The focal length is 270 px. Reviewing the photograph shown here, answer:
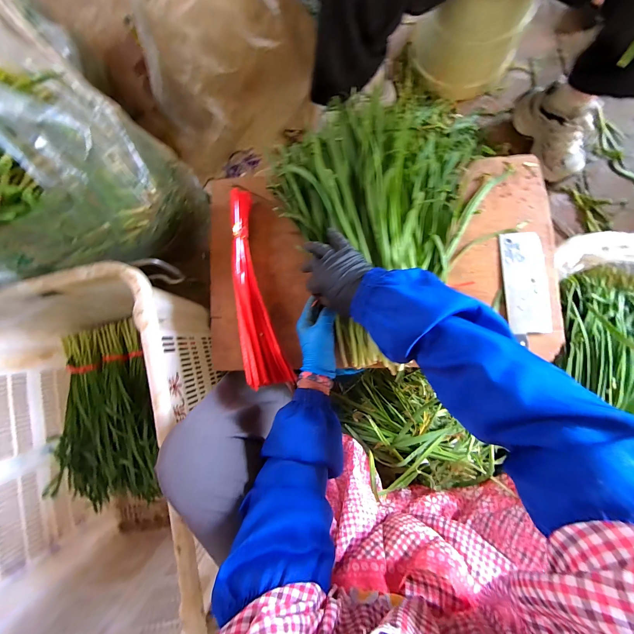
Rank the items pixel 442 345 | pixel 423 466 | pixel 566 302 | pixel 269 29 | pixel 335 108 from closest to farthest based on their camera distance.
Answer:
pixel 442 345 → pixel 335 108 → pixel 423 466 → pixel 566 302 → pixel 269 29

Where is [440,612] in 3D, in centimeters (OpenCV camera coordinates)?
(14.1, 33.8, 31.3)

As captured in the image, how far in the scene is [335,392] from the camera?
2.126 feet

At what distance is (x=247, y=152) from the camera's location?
81.1cm

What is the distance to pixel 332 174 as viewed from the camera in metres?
0.415

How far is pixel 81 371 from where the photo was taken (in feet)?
2.304

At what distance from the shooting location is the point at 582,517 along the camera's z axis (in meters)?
0.182

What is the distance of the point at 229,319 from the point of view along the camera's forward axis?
1.658ft

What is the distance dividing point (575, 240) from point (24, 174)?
3.171 ft

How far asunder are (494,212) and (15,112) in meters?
0.712

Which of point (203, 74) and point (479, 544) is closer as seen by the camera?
point (479, 544)

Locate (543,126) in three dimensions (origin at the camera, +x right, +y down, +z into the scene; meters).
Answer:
(0.583, -0.489, 0.702)

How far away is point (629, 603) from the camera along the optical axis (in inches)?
5.75

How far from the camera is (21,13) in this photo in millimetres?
463

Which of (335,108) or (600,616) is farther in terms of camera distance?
(335,108)

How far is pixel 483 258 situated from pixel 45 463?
3.393 ft

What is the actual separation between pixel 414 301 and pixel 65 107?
547mm

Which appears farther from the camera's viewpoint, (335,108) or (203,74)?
(203,74)

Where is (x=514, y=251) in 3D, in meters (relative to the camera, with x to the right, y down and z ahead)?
(0.344, -0.114, 0.476)

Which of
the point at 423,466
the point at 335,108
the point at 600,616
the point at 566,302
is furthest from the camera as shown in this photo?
the point at 566,302

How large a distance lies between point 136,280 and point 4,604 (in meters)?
0.671

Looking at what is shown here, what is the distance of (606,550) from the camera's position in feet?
0.548

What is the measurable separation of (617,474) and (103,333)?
0.947 meters
